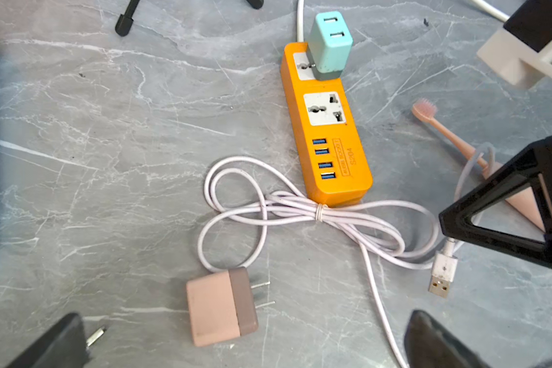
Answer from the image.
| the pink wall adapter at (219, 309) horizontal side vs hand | Left |
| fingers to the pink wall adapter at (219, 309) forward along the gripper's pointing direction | 9 cm |
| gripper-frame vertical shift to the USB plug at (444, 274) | Down 10 cm |
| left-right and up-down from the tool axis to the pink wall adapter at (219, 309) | Left 2 cm, then down 11 cm |
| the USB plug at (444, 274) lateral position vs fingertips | Right 14 cm |
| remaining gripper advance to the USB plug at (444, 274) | 11 cm |
